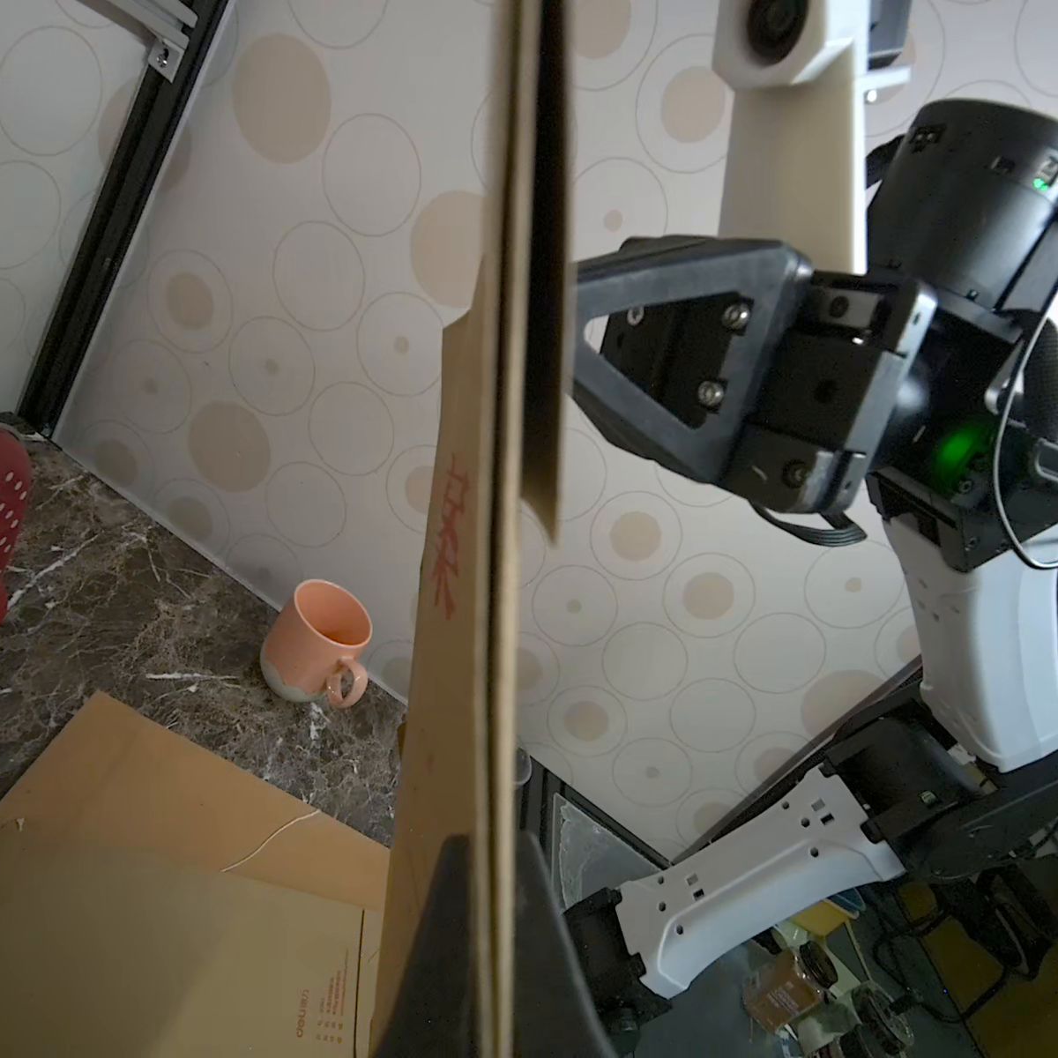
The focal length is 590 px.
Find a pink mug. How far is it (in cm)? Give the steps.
Position in the image: (296, 637)
Opposite edges: (267, 636), (365, 647)
Size in the image = sqrt((365 - 267)^2 + (647 - 636)^2) = 99 px
Physical size: about 10.2 cm
Depth = focal length * physical size / size in the image = 590 * 10.2 / 99 = 60.8 cm
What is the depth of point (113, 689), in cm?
50.7
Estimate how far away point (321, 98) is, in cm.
59.7
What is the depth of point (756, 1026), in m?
0.697
